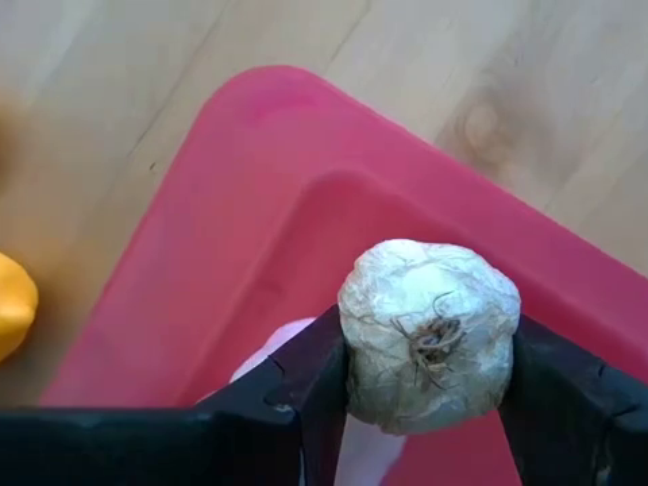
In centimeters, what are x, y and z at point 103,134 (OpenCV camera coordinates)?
(-8.7, -4.3, 18.2)

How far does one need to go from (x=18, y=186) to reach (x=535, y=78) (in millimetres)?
207

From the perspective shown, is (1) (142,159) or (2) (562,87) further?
(1) (142,159)

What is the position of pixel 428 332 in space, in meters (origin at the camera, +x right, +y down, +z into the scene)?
(0.021, 0.018, 0.084)

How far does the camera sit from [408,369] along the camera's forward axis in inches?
3.38

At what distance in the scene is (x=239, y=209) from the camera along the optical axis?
171mm

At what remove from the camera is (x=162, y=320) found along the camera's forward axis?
18.0 cm

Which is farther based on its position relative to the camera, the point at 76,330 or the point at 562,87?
the point at 76,330

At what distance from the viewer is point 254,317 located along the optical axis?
172 millimetres

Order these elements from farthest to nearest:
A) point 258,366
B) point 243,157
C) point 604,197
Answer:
point 243,157 > point 604,197 > point 258,366

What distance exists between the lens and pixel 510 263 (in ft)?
0.497

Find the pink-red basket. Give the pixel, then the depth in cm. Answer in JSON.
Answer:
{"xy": [269, 203], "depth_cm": 16.9}

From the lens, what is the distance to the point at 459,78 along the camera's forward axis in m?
0.153

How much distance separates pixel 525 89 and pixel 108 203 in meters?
0.165

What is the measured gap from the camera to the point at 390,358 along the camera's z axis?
8.6 centimetres

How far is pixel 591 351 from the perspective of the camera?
0.146 m

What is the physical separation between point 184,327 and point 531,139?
149mm

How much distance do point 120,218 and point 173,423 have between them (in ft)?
0.531
